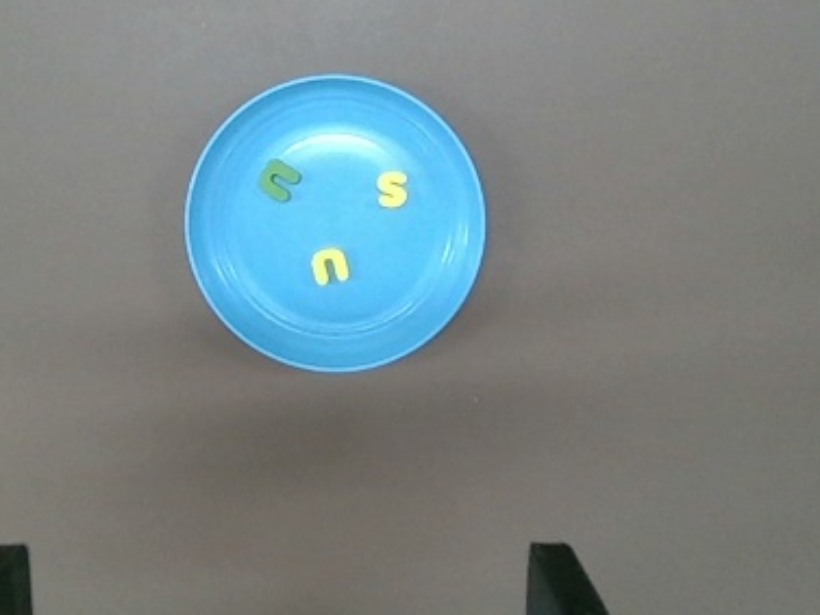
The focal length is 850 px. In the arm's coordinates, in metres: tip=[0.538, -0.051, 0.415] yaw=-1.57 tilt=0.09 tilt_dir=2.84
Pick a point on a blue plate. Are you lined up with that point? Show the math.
Blue plate: pixel (336, 214)
Spot straight below the gripper: (336, 230)
Gap right in the picture ≈ 0.000 m
Gap up in the picture ≈ 0.011 m
Picture right, in the arm's axes = (cos(yaw), sin(yaw)) = (cos(-1.57), sin(-1.57)) = (0.001, -1.000)
Picture up, in the arm's axes = (-sin(yaw), cos(yaw)) = (1.000, 0.001)
Move = gap right × picture right + gap up × picture up = 0.000 × (0.001, -1.000) + 0.011 × (1.000, 0.001) = (0.011, 0.000) m
Goal = tip + move = (0.538, -0.051) + (0.011, 0.000) = (0.549, -0.051) m
Length of the move = √(0.011² + 0.000²) = 0.011 m
Lined up (within 0.02 m)? 0.011 < 0.02, so yes
